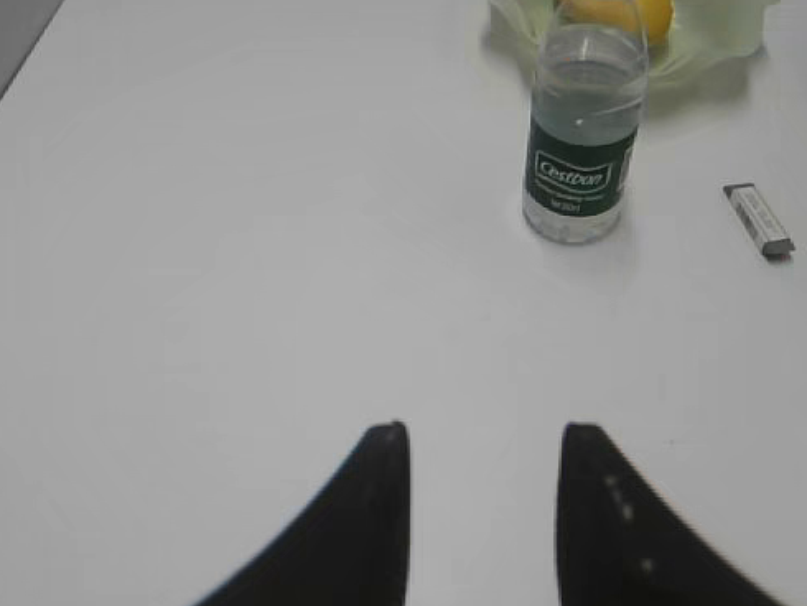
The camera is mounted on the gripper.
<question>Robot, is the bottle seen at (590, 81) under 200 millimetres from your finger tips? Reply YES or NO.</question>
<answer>NO</answer>
